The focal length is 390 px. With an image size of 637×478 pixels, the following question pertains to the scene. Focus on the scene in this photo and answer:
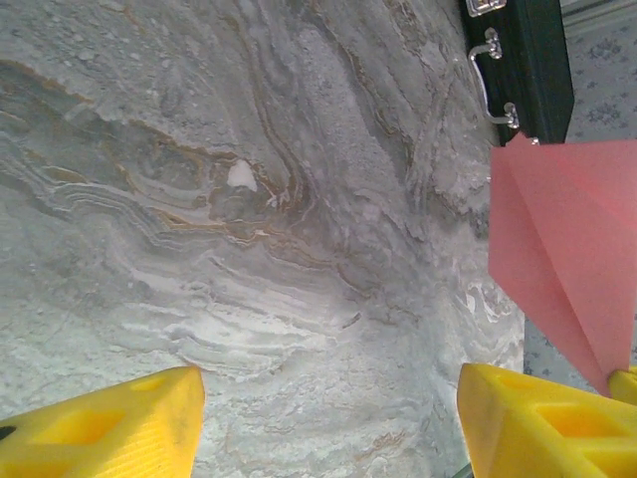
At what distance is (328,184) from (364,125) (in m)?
0.070

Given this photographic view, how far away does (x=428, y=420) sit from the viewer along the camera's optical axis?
16.13 inches

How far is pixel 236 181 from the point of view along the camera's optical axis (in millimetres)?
235

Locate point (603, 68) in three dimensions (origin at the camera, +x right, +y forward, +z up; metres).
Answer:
(0.496, 0.684, 0.303)

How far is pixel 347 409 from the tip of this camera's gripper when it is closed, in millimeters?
243

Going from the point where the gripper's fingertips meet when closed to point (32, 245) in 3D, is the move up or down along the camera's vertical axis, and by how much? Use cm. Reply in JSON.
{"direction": "up", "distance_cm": 3.3}

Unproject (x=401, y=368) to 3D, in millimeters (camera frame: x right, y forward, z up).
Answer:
(75, 372, -123)

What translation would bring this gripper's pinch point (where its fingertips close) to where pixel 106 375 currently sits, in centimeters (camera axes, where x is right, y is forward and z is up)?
(-10.3, 8.9, -2.9)

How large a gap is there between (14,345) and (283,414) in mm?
163

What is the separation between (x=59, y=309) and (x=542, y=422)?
18.4cm

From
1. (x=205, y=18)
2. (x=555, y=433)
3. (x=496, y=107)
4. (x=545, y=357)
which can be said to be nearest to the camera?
(x=555, y=433)

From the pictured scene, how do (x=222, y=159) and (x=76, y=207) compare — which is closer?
(x=76, y=207)

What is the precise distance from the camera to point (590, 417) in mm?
68

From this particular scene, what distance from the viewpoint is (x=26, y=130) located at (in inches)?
6.28

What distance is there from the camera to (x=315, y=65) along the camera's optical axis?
284 millimetres

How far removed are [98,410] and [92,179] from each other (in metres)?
0.138

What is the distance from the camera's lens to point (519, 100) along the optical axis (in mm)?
488

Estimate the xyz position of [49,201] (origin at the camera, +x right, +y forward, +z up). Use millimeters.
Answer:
(-117, 165, 16)

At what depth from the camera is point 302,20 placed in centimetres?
27.5

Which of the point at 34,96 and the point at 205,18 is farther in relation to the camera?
the point at 205,18

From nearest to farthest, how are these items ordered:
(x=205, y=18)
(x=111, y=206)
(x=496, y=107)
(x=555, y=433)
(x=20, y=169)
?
(x=555, y=433) < (x=20, y=169) < (x=111, y=206) < (x=205, y=18) < (x=496, y=107)

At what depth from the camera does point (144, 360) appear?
0.195 m

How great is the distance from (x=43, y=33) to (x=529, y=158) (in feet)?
0.927

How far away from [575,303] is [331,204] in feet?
0.623

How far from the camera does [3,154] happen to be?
0.154m

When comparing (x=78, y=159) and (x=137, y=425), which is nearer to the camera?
(x=137, y=425)

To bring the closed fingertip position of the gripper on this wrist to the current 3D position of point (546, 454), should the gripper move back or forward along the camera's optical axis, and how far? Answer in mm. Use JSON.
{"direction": "back", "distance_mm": 36}
